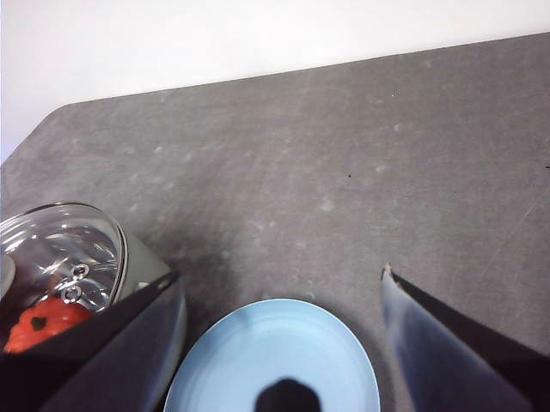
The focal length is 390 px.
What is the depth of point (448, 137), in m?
0.506
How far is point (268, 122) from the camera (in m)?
0.656
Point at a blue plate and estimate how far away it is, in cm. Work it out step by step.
Position in the image: (271, 341)
Edges: (187, 355), (366, 355)
Span in pixels = 366 − 187 = 179 px
Real span ≈ 17.7 cm
Distance from the camera = focal length × real span ÷ span in pixels = 390 × 17.7 ÷ 179 = 38.6 cm
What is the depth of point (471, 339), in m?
0.086
